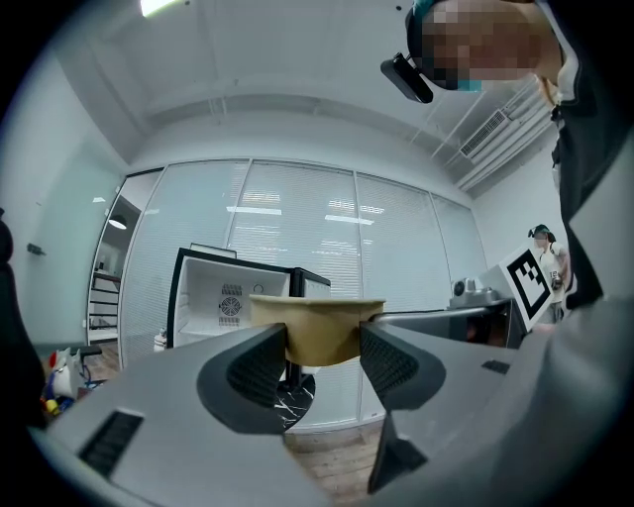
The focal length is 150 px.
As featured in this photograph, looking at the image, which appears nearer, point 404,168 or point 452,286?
point 452,286

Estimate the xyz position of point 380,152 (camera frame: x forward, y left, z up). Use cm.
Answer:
(168.0, -80.9, 133.5)

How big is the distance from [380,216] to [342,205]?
0.396 meters

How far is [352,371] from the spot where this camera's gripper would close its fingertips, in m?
1.195

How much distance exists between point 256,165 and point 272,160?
7.01 inches

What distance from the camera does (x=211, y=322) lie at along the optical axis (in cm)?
52.5

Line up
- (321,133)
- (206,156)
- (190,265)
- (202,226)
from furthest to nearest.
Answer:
(321,133) → (206,156) → (202,226) → (190,265)

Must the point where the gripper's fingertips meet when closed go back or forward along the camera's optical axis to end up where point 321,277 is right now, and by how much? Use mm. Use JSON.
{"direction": "forward", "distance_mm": 657}

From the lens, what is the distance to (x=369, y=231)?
1.294 metres

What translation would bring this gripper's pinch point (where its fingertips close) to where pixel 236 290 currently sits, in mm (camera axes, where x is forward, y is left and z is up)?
(515, 390, -121)

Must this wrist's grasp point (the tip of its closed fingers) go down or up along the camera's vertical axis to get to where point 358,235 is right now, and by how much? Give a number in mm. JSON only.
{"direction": "up", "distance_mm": 205}

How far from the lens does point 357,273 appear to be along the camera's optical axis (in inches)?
45.57

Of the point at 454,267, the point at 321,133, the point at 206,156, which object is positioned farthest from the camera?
the point at 321,133

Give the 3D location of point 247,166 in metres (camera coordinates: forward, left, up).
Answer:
(1.292, 0.723, 0.861)

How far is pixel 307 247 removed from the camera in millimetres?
1157

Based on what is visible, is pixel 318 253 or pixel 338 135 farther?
pixel 338 135

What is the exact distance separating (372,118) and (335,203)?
169.9cm

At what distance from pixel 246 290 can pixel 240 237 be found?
0.598m

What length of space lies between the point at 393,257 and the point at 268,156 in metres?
1.583

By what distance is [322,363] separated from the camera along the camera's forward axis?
0.278 feet

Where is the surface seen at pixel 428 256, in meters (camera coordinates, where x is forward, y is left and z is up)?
(1.336, -1.113, -0.044)

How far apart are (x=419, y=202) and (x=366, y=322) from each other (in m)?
1.968

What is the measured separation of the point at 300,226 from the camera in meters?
1.202

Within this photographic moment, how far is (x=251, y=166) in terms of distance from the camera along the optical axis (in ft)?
4.297

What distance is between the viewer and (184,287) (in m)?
0.385

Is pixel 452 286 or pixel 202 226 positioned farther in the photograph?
pixel 452 286

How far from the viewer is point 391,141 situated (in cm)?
182.4
